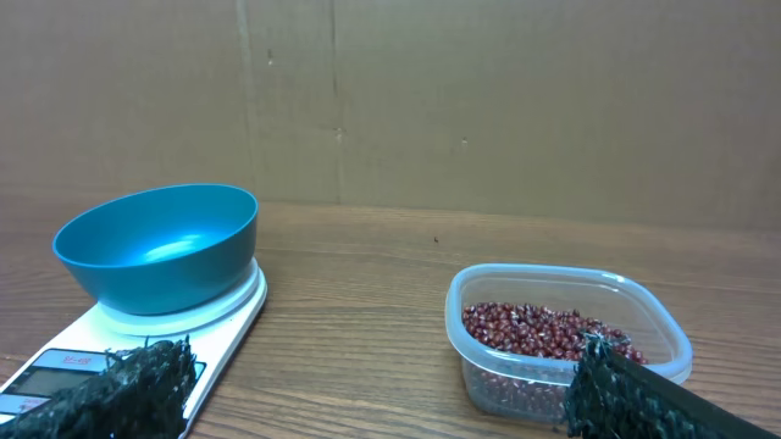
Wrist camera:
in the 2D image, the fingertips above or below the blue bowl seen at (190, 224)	below
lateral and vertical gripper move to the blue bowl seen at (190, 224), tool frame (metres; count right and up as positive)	-0.219, -0.117
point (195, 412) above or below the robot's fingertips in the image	below
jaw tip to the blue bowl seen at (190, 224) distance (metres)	0.405
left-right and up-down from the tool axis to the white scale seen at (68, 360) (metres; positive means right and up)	-0.255, -0.162
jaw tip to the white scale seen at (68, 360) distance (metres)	0.343
